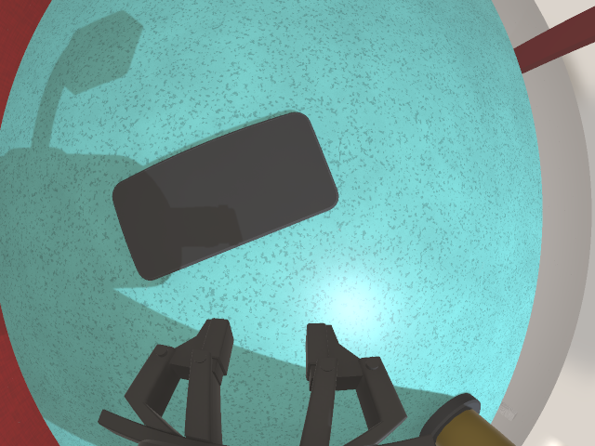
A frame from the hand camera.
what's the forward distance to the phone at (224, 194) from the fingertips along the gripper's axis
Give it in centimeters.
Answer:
Approx. 8.4 centimeters
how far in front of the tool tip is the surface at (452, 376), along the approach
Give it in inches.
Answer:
Approx. 1.6 inches
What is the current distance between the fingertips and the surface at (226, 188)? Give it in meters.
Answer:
Approx. 0.097 meters
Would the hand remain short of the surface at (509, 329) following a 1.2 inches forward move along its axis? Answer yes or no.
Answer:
Yes
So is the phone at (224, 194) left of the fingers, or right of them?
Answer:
Left
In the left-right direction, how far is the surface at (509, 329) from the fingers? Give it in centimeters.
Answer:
28.5 centimeters right
